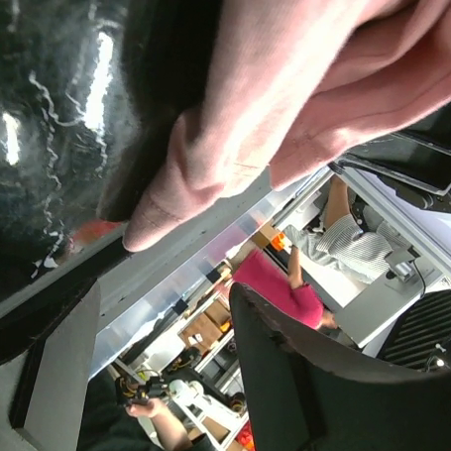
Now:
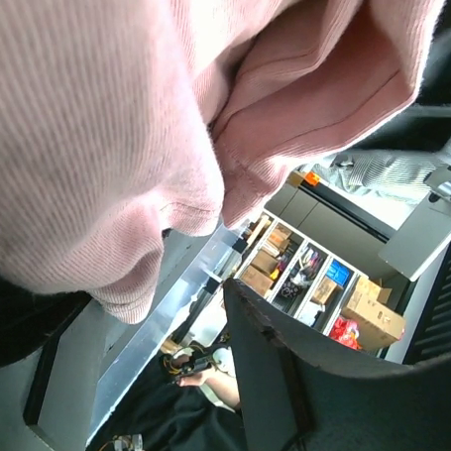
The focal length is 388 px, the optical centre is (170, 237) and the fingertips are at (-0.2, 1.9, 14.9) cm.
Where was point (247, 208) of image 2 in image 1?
[302, 171]
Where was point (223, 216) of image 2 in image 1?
[273, 176]
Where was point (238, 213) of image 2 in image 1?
[291, 174]
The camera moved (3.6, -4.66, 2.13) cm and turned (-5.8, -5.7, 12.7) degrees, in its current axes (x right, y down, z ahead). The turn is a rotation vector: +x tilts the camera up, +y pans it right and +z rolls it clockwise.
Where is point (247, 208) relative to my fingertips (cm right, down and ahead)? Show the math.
In image 1: (302, 171)
Lens distortion: small
Without the rotation = (302, 171) rotated by (5.8, 5.7, -12.7) degrees = (327, 93)
Disparity in y = 93 - 208 = -115 px
Pixels from centre = 93 - 237 = -144 px
Depth = (focal length * move down - pixels from centre * move ahead) / disparity = (388 * (-4.66) - (-144) * 2.13) / (-115) = (-1808.08 - (-306.72)) / (-115) = -1501.36 / (-115) = 13.1 cm
Right of the camera = (x - centre x) * depth / focal length = (247 - 170) * 13.1 / 388 = 2.6 cm
Down from the camera = (y - centre y) * depth / focal length = (208 - 237) * 13.1 / 388 = -1.0 cm
From the fingertips = (right, down, depth) - fingertips = (2.6, -1.0, 13.1) - (-0.2, 1.9, 14.9) = (2.8, -2.9, -1.8) cm
Is that point where the fingertips would close? no
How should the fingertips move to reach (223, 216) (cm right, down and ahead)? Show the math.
In image 1: (273, 176)
Lens distortion: small
Without the rotation = (273, 176) rotated by (5.8, 5.7, -12.7) degrees = (297, 106)
Disparity in y = 106 - 216 = -110 px
Pixels from centre = 106 - 237 = -131 px
Depth = (focal length * move down - pixels from centre * move ahead) / disparity = (388 * (-4.66) - (-131) * 2.13) / (-110) = (-1808.08 - (-279.03)) / (-110) = -1529.05 / (-110) = 13.9 cm
Right of the camera = (x - centre x) * depth / focal length = (223 - 170) * 13.9 / 388 = 1.9 cm
Down from the camera = (y - centre y) * depth / focal length = (216 - 237) * 13.9 / 388 = -0.8 cm
From the fingertips = (right, down, depth) - fingertips = (1.9, -0.8, 13.9) - (-0.2, 1.9, 14.9) = (2.1, -2.7, -1.0) cm
Is that point where the fingertips would close? no
